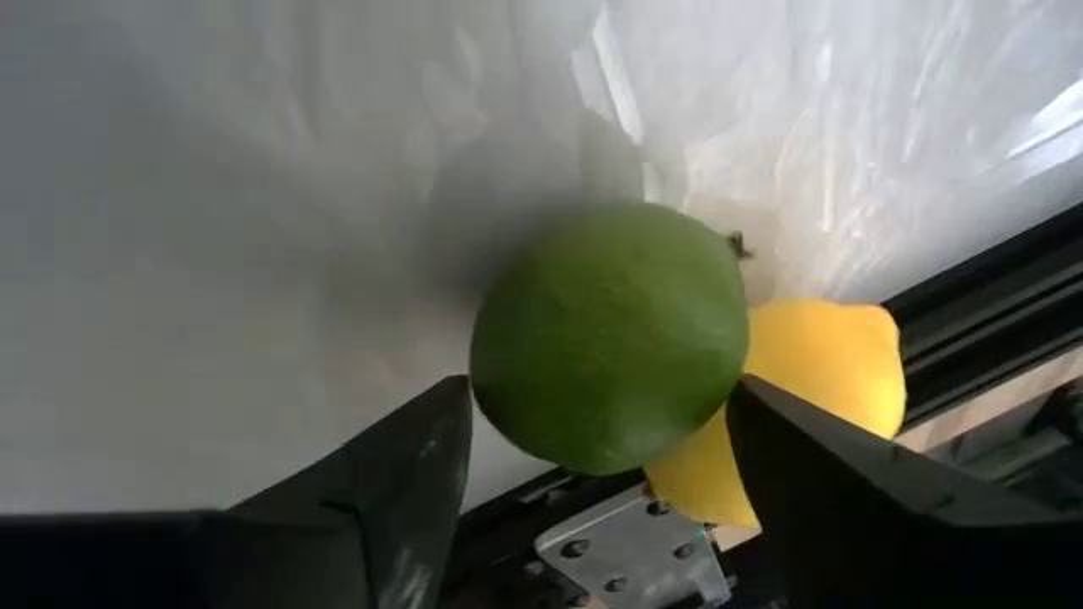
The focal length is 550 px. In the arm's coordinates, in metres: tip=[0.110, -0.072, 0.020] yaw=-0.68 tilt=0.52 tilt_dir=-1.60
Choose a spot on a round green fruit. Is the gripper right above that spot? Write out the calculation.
Round green fruit: pixel (610, 335)
Going straight down, the gripper lands at: (602, 402)
Error right in the image ≈ -0.001 m
Error up in the image ≈ 0.022 m
Image right, in the arm's axes = (cos(yaw), sin(yaw)) = (cos(-0.68), sin(-0.68)) = (0.778, -0.629)
Image up, in the arm's axes = (-sin(yaw), cos(yaw)) = (0.629, 0.778)
Move = error right × image right + error up × image up = -0.001 × (0.778, -0.629) + 0.022 × (0.629, 0.778) = (0.013, 0.018) m
Goal = tip + move = (0.110, -0.072) + (0.013, 0.018) = (0.123, -0.054) m
Distance to move = √(0.013² + 0.018²) = 0.022 m
Lined up (within 0.02 m)? 0.022 ≥ 0.02, so no
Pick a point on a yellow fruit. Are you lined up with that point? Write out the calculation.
Yellow fruit: pixel (821, 389)
Going straight down, the gripper lands at: (602, 402)
Error right in the image ≈ 0.048 m
Error up in the image ≈ -0.006 m (measured parallel to the ground, though from here the point appears above the landing spot)
Image right, in the arm's axes = (cos(yaw), sin(yaw)) = (cos(-0.68), sin(-0.68)) = (0.778, -0.629)
Image up, in the arm's axes = (-sin(yaw), cos(yaw)) = (0.629, 0.778)
Move = error right × image right + error up × image up = 0.048 × (0.778, -0.629) + (-0.006) × (0.629, 0.778) = (0.034, -0.035) m
Goal = tip + move = (0.110, -0.072) + (0.034, -0.035) = (0.144, -0.107) m
Distance to move = √(0.034² + (-0.035)²) = 0.049 m
Lined up (within 0.02 m)? 0.049 ≥ 0.02, so no
